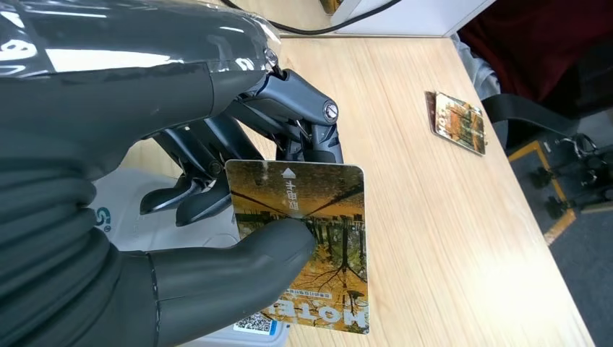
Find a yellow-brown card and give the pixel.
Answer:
(334, 249)

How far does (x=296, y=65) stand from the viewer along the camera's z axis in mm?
263
